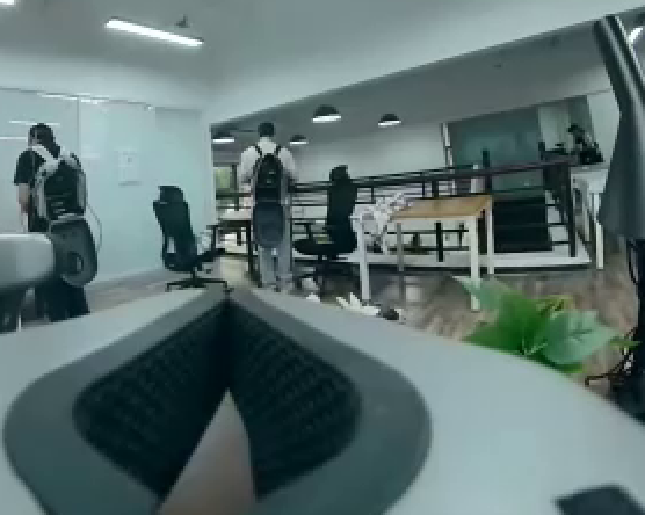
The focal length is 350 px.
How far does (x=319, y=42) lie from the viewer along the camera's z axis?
390.2cm

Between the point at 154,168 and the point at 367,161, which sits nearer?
the point at 154,168

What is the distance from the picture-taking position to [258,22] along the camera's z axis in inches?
165.64

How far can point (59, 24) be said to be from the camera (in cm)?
287.0

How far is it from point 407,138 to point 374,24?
3351 millimetres

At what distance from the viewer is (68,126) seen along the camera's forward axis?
10.880 feet

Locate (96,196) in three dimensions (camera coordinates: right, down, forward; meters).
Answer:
(-2.798, -0.613, 3.793)

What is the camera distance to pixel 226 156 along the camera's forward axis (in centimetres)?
608.0

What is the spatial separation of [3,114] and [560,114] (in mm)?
8688

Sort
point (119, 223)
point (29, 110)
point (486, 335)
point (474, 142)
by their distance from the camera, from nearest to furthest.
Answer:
1. point (486, 335)
2. point (29, 110)
3. point (119, 223)
4. point (474, 142)

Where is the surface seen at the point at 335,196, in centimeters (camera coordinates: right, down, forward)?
(13.4, -59.2, 349.6)

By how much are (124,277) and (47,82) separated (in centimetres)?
271.5

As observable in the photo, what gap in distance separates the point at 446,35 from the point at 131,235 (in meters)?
4.513

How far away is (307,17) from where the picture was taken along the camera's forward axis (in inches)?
151.13

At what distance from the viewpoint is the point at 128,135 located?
157.23 inches

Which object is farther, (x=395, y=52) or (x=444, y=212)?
(x=395, y=52)

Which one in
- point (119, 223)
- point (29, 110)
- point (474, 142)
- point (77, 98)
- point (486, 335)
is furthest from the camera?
point (474, 142)

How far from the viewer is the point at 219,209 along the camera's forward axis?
571.7 centimetres

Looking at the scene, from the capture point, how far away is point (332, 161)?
674.3 cm

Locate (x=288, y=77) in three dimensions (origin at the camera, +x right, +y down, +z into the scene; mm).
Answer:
(-386, -2368, 4262)

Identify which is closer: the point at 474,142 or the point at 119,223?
the point at 119,223

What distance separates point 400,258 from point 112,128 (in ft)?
12.561

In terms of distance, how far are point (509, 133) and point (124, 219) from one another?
6.741 meters
